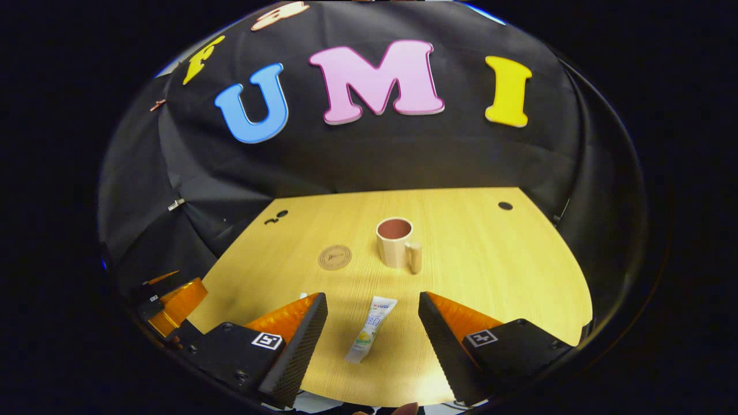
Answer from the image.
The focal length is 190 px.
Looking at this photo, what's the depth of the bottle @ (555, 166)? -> I can't see the bottle here.
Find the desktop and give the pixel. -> (490, 259)
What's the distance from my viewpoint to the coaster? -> 45.9 cm
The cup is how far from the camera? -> 34.5 cm
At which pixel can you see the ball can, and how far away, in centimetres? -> There isn't a ball can in this view.
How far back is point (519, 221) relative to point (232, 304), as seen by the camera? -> 9.5 cm
